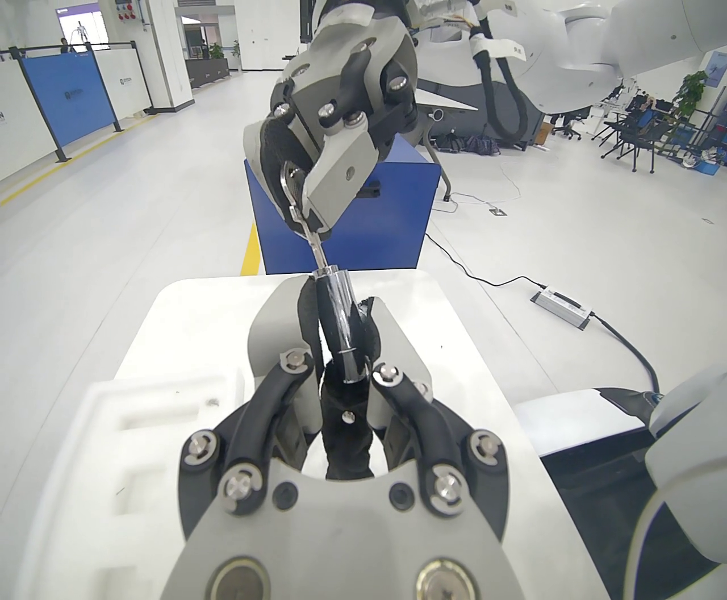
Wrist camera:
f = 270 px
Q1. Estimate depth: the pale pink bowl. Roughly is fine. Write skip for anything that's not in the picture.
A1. skip

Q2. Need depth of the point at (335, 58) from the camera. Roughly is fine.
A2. ~0.13 metres

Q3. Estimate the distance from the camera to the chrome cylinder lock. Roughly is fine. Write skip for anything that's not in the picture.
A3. ~0.11 metres

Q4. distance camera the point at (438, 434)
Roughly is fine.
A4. ~0.07 metres

